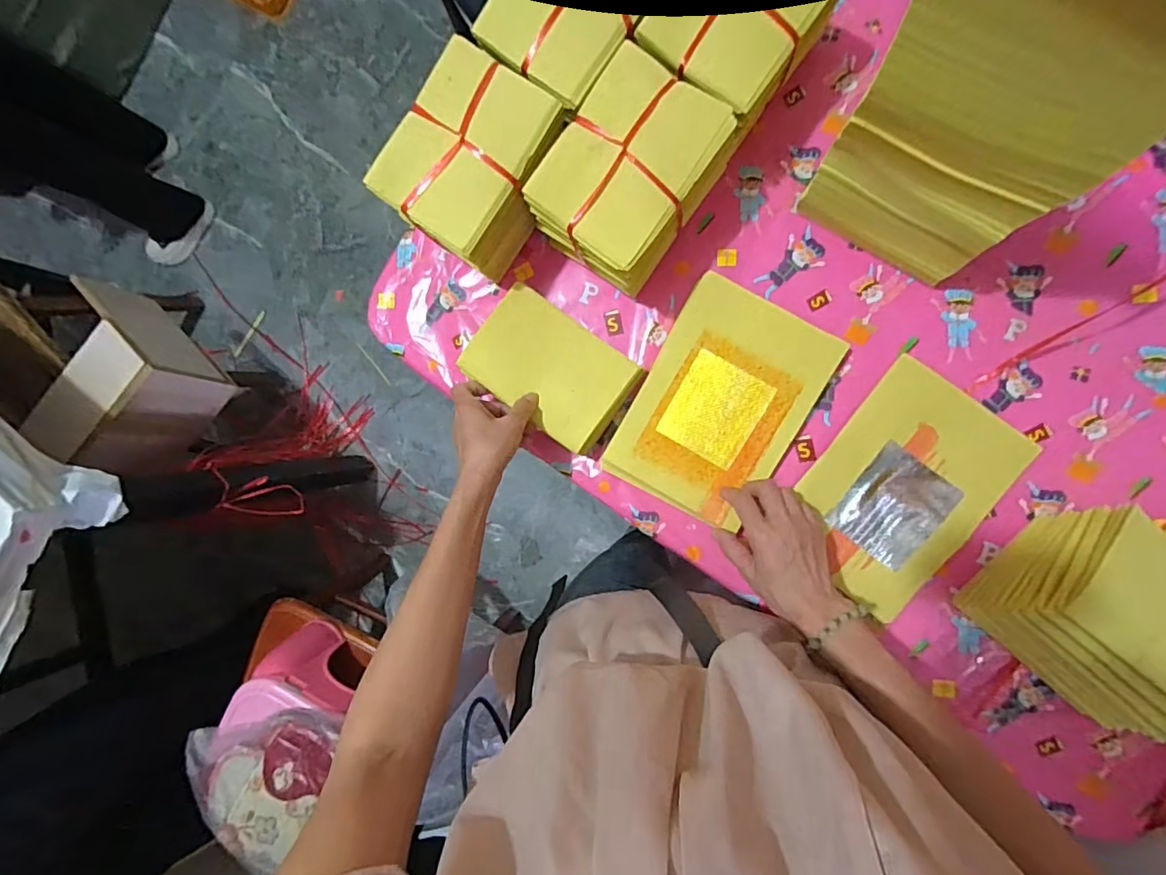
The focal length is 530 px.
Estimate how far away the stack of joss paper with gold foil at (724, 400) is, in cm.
55.9
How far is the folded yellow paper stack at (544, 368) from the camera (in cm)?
57.4
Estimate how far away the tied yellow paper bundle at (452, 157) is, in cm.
54.0
